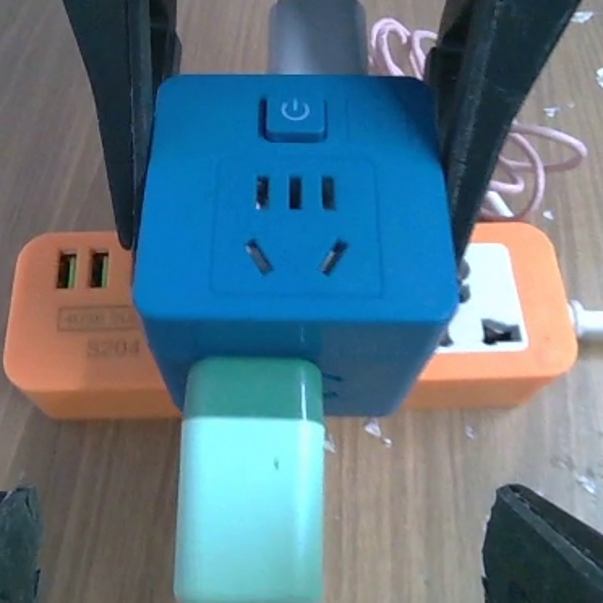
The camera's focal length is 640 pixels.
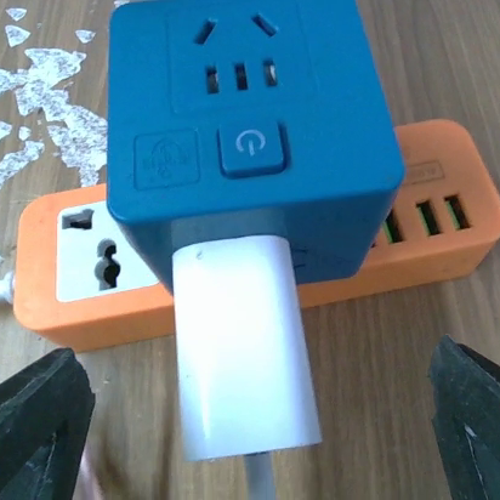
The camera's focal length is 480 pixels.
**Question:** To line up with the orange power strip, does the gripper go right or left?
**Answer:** Right

